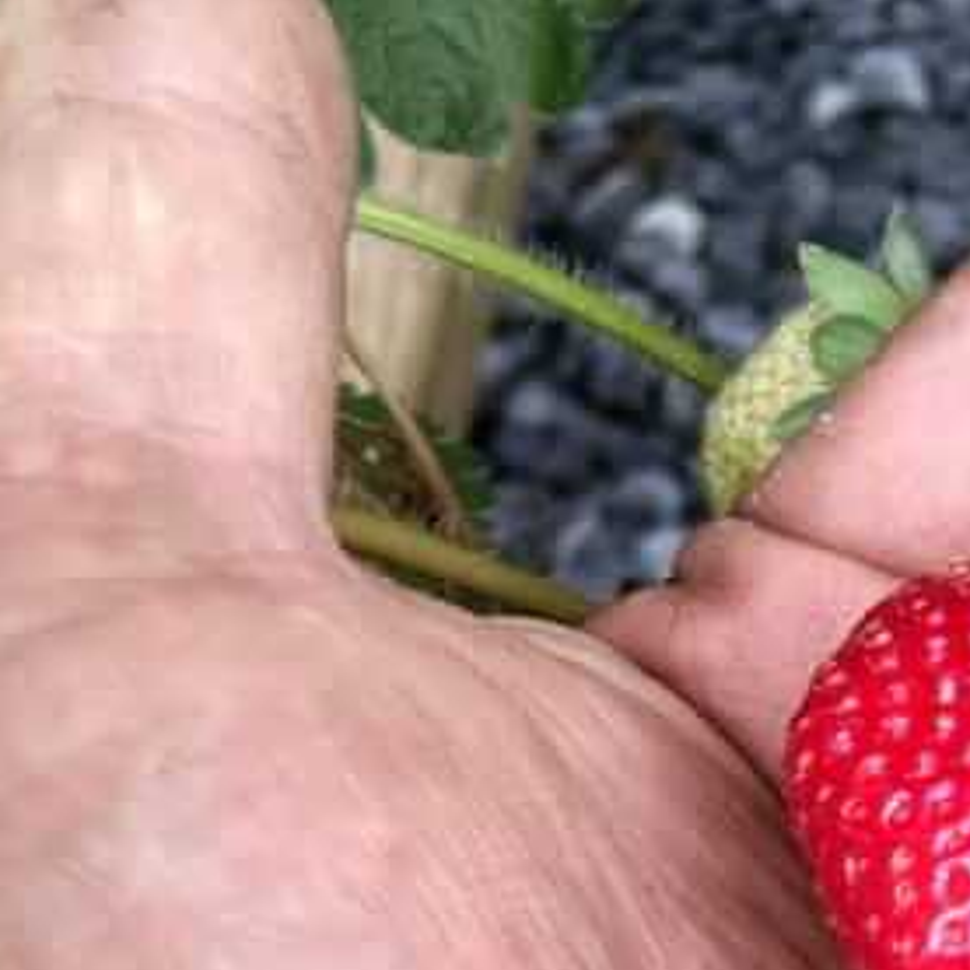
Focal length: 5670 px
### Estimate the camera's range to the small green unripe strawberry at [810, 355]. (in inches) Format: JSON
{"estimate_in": 17.7}

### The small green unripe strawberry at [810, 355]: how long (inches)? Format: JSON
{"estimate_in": 1.1}

